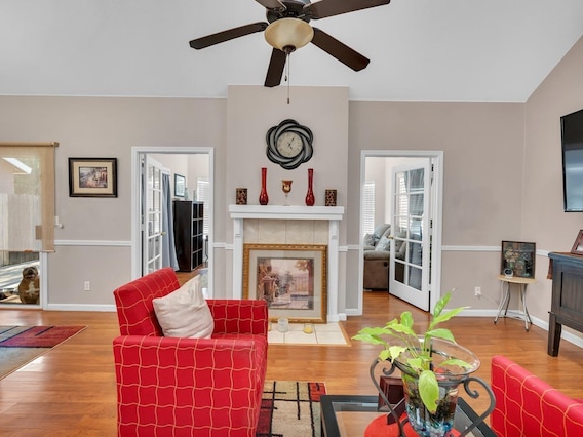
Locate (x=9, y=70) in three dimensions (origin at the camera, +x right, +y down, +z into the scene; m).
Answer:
(-3.10, -1.63, 3.70)

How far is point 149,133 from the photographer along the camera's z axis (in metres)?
4.07

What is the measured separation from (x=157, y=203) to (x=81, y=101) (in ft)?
5.08

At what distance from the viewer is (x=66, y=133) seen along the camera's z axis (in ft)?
13.3

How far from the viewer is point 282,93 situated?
3.81m

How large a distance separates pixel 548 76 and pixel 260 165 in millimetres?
3230

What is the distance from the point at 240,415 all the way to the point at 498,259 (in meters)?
3.70

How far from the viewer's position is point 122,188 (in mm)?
4081

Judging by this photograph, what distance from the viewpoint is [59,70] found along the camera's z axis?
12.1 ft

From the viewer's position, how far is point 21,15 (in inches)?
124

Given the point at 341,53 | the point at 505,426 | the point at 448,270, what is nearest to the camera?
the point at 505,426

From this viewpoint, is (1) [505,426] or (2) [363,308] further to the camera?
(2) [363,308]

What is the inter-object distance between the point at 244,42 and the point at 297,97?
79cm

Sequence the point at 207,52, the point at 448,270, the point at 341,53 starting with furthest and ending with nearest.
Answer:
the point at 448,270 → the point at 207,52 → the point at 341,53

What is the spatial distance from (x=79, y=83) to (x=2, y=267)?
2.38 meters

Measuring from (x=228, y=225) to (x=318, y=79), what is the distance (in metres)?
1.90

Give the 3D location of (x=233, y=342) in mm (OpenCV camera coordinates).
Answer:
(-278, 590, 1630)

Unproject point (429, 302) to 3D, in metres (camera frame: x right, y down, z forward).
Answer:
(1.70, 1.03, 4.27)

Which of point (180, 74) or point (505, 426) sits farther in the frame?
point (180, 74)

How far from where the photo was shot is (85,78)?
378 centimetres

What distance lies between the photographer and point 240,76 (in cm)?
373

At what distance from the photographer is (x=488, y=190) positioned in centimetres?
410
